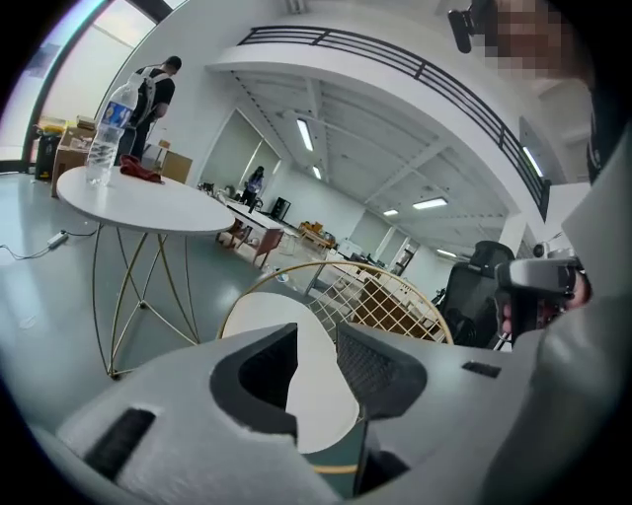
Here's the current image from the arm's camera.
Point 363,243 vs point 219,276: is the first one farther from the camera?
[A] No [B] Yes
B
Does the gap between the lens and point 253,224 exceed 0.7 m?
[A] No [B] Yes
B
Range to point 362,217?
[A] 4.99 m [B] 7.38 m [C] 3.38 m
A
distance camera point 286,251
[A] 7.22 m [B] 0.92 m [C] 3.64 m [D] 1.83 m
C
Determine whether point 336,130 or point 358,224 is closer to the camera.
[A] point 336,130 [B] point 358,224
A
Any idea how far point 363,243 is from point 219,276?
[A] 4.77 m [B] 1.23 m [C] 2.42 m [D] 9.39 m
A
